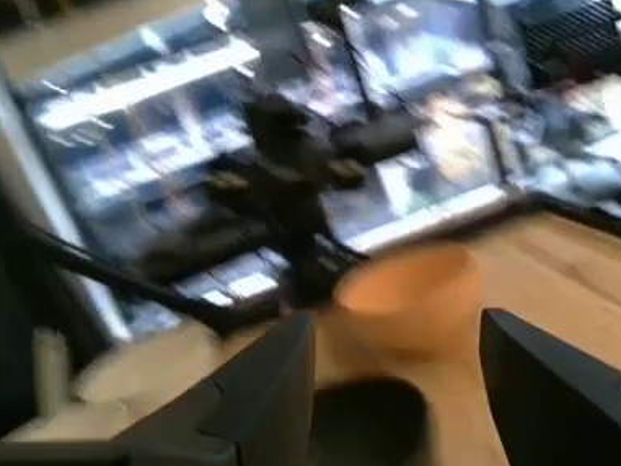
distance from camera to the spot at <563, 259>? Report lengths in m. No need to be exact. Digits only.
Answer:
0.6
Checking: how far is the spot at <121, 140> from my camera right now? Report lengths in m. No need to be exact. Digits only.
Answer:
3.4
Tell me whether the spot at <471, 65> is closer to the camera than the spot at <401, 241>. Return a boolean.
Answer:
false
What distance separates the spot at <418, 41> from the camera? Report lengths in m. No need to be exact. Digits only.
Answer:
3.5
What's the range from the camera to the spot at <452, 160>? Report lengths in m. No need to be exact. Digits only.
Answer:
3.4
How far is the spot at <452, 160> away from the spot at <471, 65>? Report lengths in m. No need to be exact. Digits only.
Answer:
0.7
